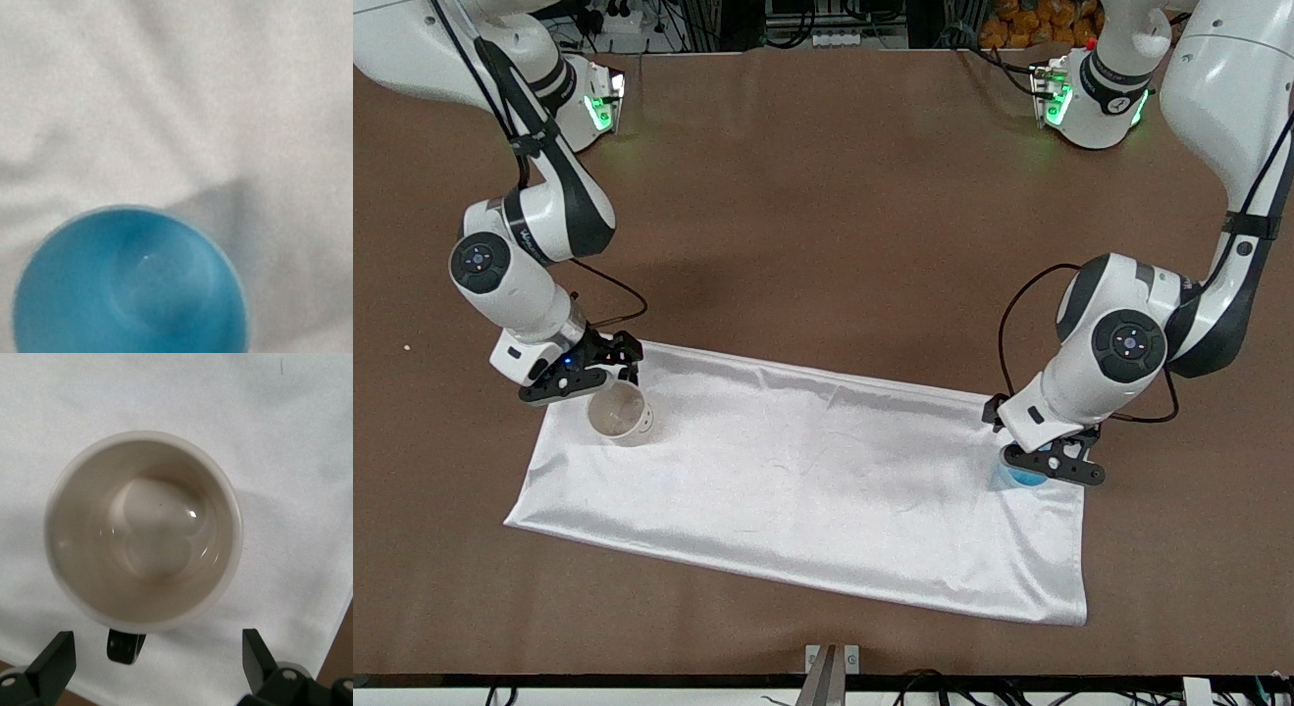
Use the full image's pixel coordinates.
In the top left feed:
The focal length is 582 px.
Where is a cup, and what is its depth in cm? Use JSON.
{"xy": [132, 320], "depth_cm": 26.3}
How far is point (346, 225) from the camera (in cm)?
26.0
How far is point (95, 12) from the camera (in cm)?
25.3
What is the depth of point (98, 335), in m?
0.236
